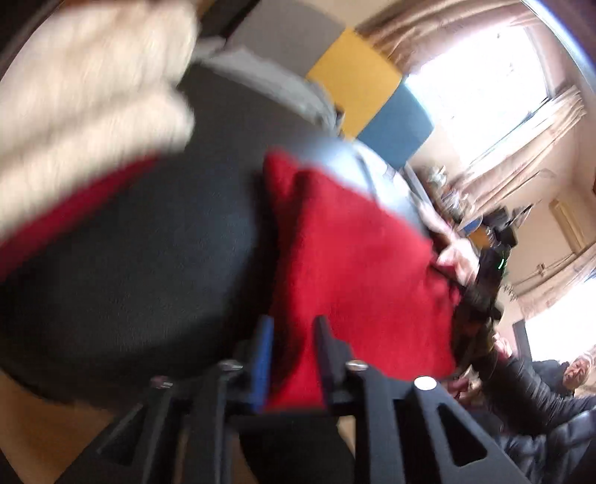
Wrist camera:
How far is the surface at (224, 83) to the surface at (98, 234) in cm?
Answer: 38.9 cm
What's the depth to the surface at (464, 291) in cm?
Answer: 27.6 cm
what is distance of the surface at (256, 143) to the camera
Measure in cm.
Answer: 28.1 cm
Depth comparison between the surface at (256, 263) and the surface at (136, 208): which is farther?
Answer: The surface at (256, 263)
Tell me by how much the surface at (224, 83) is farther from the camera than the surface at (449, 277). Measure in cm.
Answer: 4.4 cm
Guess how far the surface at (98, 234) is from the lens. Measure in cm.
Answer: 11.4 cm
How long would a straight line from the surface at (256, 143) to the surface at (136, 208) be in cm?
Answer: 19.4 cm
